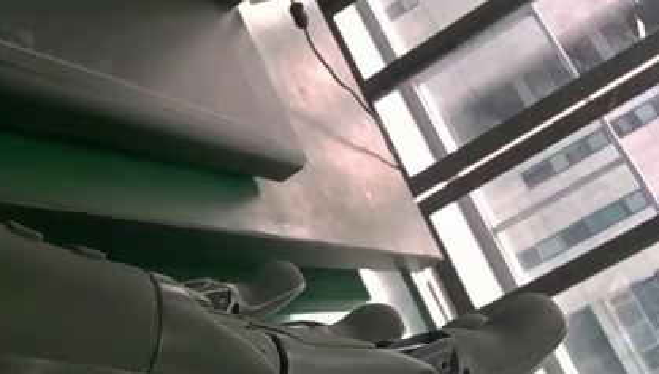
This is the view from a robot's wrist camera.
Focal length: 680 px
How far away does point (507,255) sit from the point where this was shot? Report lengths in cm.
285.9
If you measured from the camera, how much farther would point (355,200) be than point (59,89)? Report lengths in cm.
33.0
Find the depth of point (170,259). Report lengths in cm.
42.0
